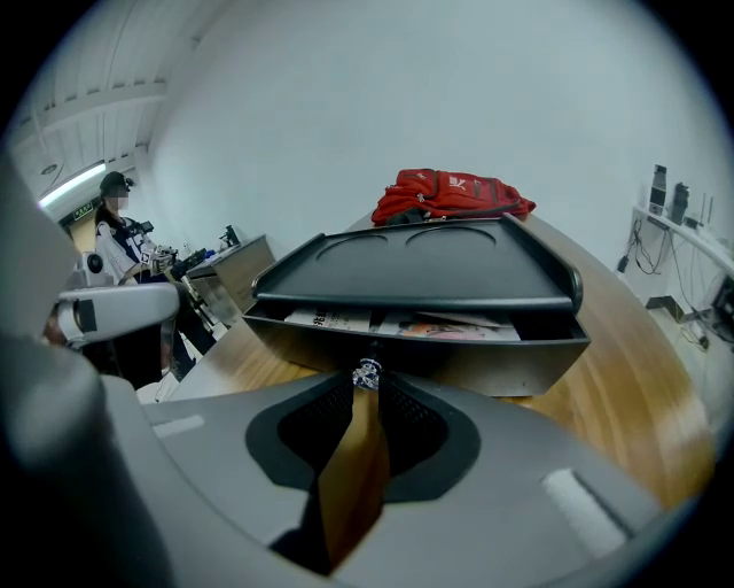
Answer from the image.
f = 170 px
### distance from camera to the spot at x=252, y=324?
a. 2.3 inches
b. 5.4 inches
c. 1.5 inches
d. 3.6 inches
b

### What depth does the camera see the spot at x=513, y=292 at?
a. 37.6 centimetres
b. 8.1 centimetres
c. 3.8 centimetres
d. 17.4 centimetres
b

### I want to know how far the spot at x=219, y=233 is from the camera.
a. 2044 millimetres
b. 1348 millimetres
b

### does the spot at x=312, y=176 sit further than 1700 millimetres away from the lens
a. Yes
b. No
b

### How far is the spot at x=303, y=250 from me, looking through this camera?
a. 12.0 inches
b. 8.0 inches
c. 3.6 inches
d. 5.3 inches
b

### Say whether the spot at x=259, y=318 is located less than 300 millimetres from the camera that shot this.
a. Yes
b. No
a

